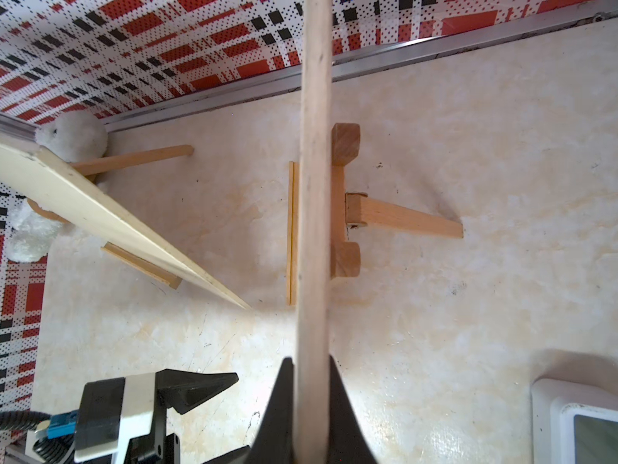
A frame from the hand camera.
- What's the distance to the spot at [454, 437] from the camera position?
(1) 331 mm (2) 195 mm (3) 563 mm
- (1)
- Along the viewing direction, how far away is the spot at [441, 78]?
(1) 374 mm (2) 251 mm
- (1)
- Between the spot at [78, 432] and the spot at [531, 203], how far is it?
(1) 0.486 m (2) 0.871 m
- (1)
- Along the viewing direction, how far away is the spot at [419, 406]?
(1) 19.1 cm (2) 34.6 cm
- (2)
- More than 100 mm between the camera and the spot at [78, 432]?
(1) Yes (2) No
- (1)
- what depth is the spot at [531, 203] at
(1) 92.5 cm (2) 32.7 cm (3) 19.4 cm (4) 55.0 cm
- (2)
